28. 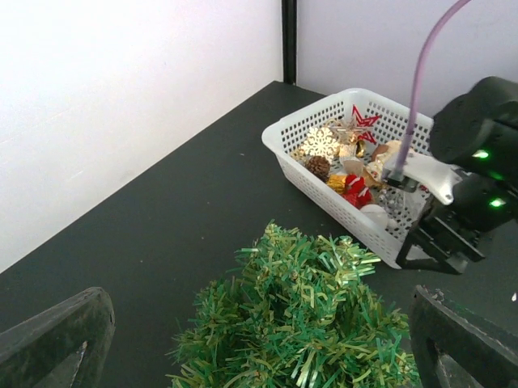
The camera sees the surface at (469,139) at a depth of 23.7 cm.
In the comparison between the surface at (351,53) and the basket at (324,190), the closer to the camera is the basket at (324,190).
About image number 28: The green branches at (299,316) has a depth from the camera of 15.7 cm.
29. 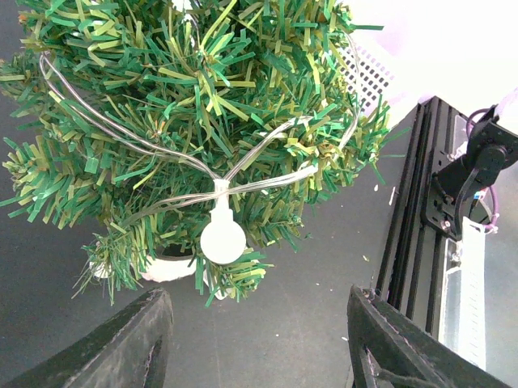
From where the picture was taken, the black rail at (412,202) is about 50.6 cm away.
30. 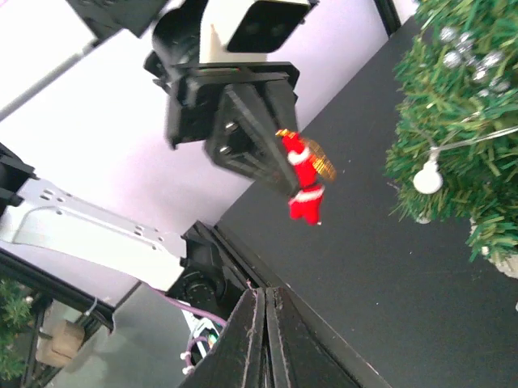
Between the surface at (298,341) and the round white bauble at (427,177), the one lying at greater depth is the round white bauble at (427,177).
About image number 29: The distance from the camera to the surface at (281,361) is 30.4 cm.
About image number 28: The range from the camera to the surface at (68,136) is 52.5 cm.
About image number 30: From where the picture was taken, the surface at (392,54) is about 73.3 cm away.
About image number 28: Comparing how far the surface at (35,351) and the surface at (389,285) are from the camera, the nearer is the surface at (35,351).
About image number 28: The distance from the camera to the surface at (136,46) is 55.1 cm.
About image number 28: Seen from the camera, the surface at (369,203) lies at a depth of 52.6 cm.
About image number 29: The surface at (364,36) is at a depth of 51.1 cm.
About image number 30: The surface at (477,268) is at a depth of 33.9 cm.
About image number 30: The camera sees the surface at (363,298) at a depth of 39.5 cm.
